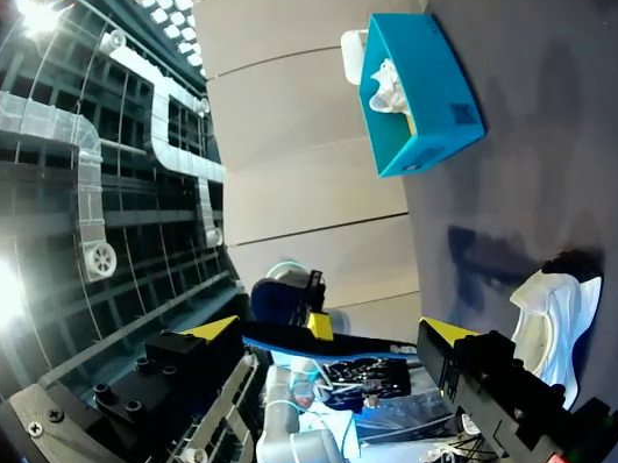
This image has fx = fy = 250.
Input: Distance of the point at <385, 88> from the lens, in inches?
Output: 20.2 in
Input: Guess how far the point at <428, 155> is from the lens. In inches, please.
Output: 18.1 in
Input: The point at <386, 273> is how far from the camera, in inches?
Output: 73.4 in
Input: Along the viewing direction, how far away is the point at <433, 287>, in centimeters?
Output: 76.5 cm
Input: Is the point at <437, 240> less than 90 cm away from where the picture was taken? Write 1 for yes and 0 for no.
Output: 1
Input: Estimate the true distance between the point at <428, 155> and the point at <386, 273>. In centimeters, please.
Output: 153.6 cm
